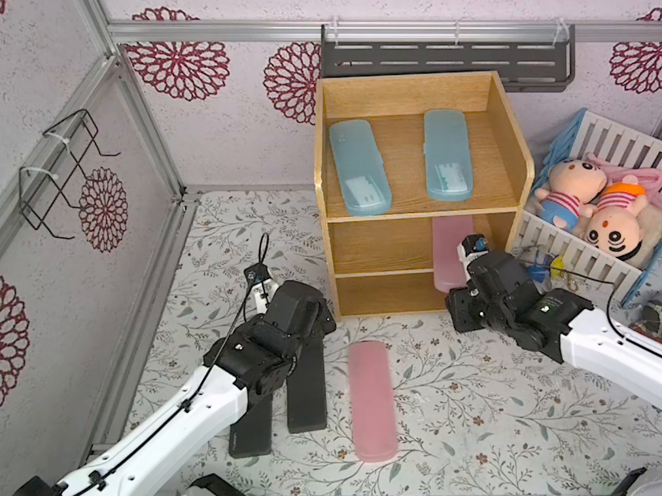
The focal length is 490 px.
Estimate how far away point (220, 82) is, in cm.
105.6
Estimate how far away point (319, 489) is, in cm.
80.2
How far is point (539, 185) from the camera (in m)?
1.124
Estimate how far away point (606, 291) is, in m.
1.039
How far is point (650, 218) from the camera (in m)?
1.032
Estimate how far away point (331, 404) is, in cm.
89.3
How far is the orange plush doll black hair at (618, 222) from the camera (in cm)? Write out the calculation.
Edges: (591, 246), (644, 198)
Actual span ~ 14.4 cm
Span in the image = sqrt((644 - 591)**2 + (246 - 198)**2) = 72 px
Distance from the camera = focal length * actual span / span in the image = 490 * 14.4 / 72 = 98.0 cm
